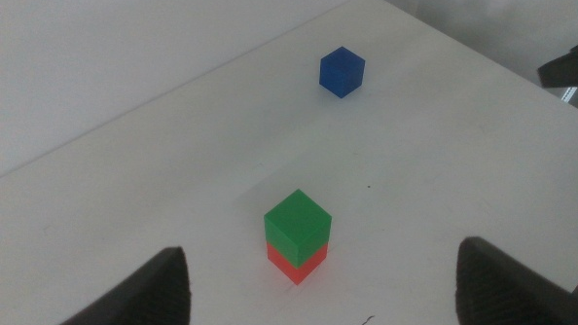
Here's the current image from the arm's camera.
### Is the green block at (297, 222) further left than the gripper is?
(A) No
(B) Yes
(B)

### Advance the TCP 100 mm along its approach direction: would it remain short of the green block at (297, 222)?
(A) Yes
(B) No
(A)

